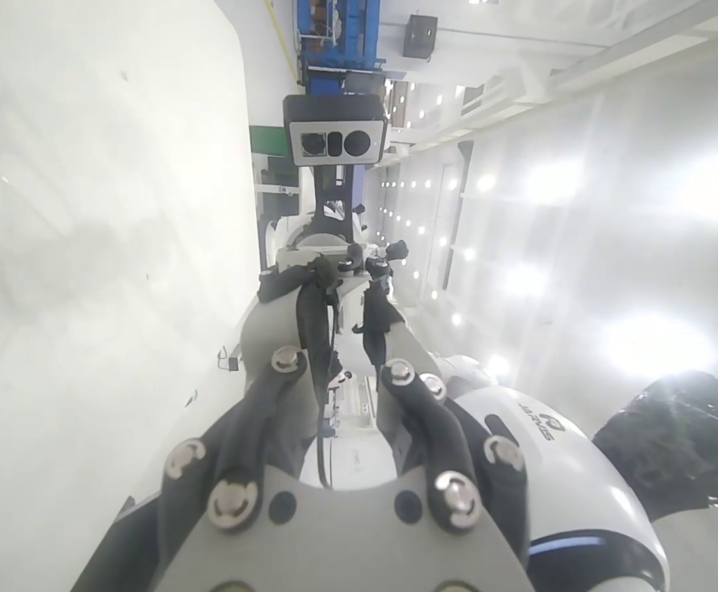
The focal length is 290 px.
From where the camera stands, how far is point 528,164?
4731 millimetres

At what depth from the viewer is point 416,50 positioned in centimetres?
451.0

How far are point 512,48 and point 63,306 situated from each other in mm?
5884

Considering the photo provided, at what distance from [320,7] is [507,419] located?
594.2cm

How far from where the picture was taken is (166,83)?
37.0cm

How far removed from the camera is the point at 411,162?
649.2 cm

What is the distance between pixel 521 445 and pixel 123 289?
0.531 meters

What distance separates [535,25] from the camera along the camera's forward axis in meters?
4.024

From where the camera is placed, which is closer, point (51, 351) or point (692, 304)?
point (51, 351)

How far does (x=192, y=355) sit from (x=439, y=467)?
47.9cm

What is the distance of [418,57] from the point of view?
4.602 metres

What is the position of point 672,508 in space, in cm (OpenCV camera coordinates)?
(46.7, 31.7, 44.2)

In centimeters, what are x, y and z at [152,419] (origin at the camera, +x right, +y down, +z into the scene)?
(-25.3, 15.2, 35.2)

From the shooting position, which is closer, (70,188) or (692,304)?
(70,188)

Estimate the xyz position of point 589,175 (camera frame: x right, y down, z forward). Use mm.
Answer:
(3063, -1602, 3965)

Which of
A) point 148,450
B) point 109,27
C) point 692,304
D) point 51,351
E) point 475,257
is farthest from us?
point 475,257

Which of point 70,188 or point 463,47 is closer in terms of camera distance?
point 70,188

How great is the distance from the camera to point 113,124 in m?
0.285

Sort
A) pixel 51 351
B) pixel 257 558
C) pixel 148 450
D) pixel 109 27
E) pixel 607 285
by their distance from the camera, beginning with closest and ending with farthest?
pixel 257 558
pixel 51 351
pixel 109 27
pixel 148 450
pixel 607 285

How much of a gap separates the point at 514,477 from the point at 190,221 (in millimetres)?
496

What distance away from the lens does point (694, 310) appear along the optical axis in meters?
3.089

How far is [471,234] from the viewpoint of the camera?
5.792 m

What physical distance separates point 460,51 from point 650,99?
99.94 inches
